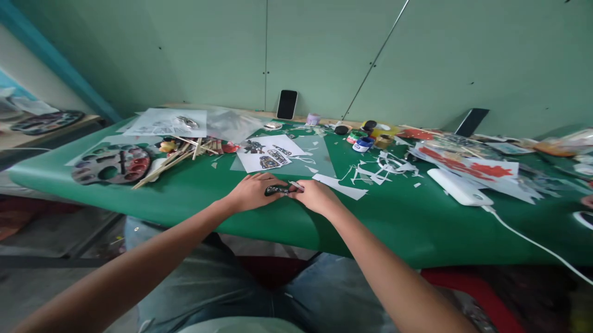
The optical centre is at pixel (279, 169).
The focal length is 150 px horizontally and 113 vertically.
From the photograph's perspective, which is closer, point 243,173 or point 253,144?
point 243,173

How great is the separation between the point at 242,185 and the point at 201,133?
333 mm

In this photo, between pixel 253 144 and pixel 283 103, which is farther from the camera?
pixel 283 103

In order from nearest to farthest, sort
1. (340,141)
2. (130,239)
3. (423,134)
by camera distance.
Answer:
1. (130,239)
2. (340,141)
3. (423,134)

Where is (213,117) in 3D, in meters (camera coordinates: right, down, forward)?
(-0.267, -0.280, 0.610)

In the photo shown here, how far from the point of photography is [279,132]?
0.602 m

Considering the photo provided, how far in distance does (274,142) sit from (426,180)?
0.507 m

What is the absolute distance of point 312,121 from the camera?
0.647 m

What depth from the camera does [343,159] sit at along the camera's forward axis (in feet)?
1.630

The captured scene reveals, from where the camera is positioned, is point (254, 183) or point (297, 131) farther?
point (297, 131)

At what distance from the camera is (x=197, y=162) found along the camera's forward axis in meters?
0.430

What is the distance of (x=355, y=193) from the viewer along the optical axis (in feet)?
1.252

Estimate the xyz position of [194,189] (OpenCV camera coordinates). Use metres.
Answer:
(-0.200, 0.064, 0.356)

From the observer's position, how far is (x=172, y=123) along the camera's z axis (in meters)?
0.544

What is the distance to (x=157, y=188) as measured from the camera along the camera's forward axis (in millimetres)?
353

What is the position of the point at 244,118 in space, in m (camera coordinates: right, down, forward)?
(-0.152, -0.296, 0.654)

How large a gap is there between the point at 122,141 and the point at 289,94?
65.7cm

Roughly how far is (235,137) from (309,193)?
15.12 inches

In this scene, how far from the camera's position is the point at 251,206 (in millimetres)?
297

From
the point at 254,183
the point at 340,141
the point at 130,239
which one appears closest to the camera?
the point at 254,183

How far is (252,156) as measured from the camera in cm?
46.3

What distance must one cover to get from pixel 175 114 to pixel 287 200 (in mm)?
621

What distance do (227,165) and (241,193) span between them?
6.42 inches
